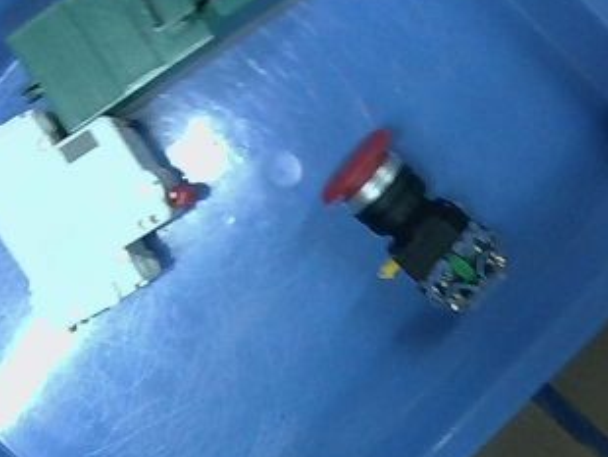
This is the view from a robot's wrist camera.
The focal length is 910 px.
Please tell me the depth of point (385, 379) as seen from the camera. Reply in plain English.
Point (385, 379) sits 38.7 centimeters from the camera.
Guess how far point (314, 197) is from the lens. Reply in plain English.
Relative to the camera, point (314, 197) sits at a depth of 38.2 centimeters.
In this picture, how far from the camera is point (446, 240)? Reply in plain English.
Point (446, 240) appears at a camera distance of 35.1 centimeters.
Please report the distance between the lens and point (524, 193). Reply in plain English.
Relative to the camera, point (524, 193) sits at a depth of 37.9 centimeters.
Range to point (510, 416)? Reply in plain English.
By my estimate, point (510, 416) is 38.7 centimeters from the camera.
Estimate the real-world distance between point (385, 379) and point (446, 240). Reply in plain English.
The segment joining point (385, 379) and point (446, 240) has a length of 7.3 centimeters.
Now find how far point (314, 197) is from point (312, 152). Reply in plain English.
Measured in 3D, the distance from point (312, 152) to point (314, 197) is 1.8 centimeters.
